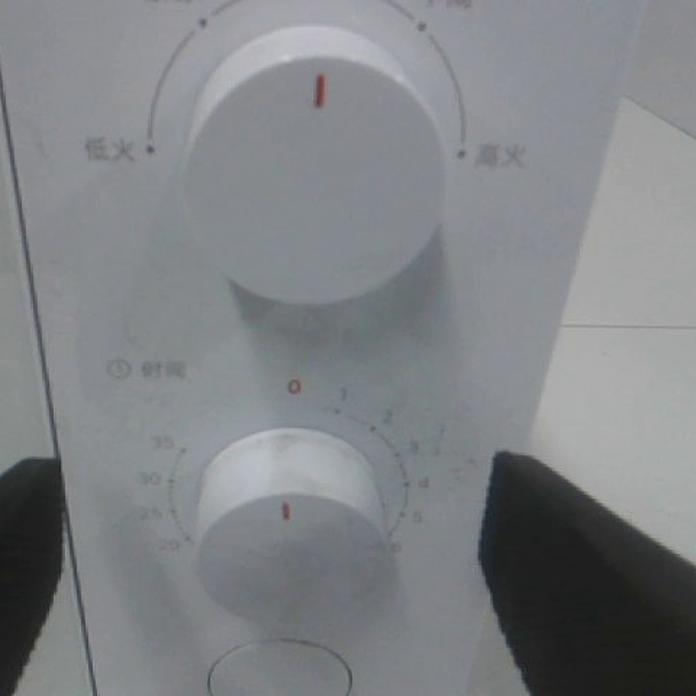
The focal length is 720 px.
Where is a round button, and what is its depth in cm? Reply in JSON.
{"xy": [277, 674], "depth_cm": 17.8}
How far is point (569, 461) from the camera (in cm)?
32.6
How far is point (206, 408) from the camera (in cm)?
13.8
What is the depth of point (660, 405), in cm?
36.5
